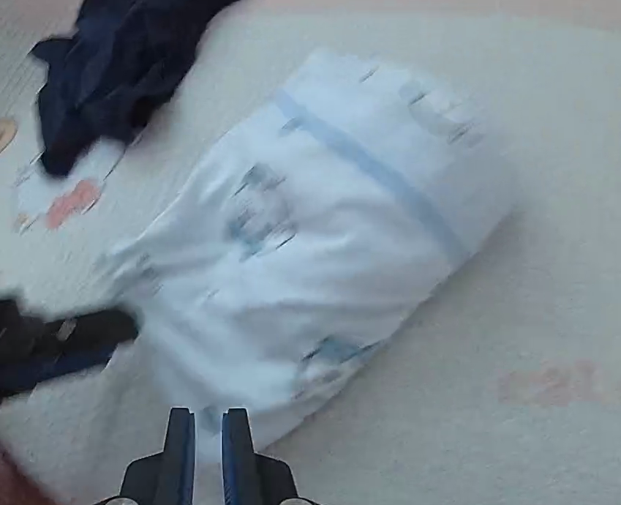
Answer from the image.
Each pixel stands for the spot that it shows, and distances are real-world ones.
distance point (376, 357) to point (69, 390)	18.6 cm
distance point (395, 388) to point (566, 239)	13.2 cm
distance point (467, 393) to point (543, 102)	20.9 cm
depth excess of point (566, 239) over point (457, 492)	4.4 cm
